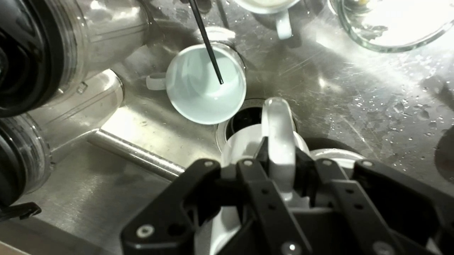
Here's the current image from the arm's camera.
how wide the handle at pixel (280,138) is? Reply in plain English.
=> The real-world width of the handle at pixel (280,138) is close to 1.7 cm.
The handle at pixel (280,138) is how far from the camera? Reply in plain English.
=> The distance between the camera and the handle at pixel (280,138) comes out to 14.6 cm.
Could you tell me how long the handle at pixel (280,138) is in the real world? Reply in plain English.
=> The true length of the handle at pixel (280,138), not its pixel size, is 5.9 cm.
